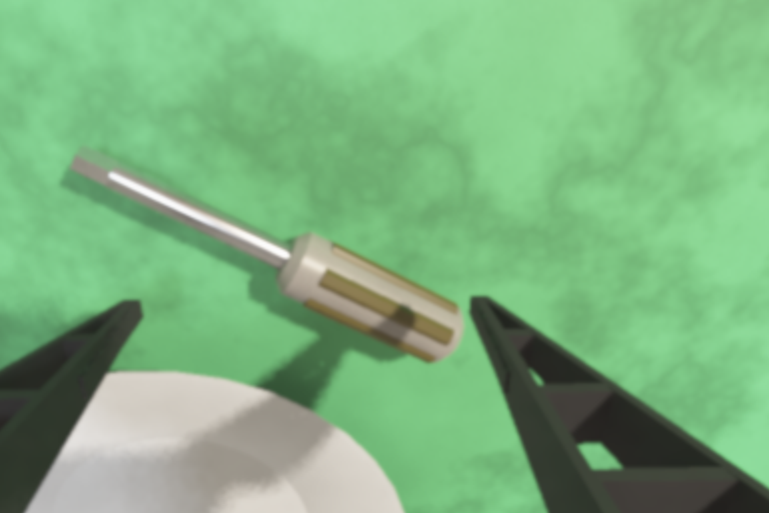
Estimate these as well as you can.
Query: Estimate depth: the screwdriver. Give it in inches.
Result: 5.5
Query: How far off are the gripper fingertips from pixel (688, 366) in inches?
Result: 5.9
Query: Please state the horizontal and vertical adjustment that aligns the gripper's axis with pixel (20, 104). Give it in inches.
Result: left: 3.1, up: 1.7
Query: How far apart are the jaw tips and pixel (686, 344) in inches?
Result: 5.7
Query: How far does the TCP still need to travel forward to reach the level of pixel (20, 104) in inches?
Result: 1.4
